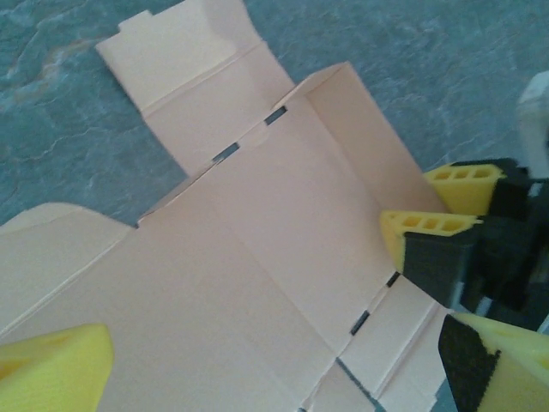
> Camera-to-surface at [278, 384] range (mm)?
201
> Which is nearer to the camera, would you say: the surface at [31, 190] or the surface at [231, 284]?
surface at [31, 190]
> What distance is the surface at [322, 66] from the camera at (mm)?
250
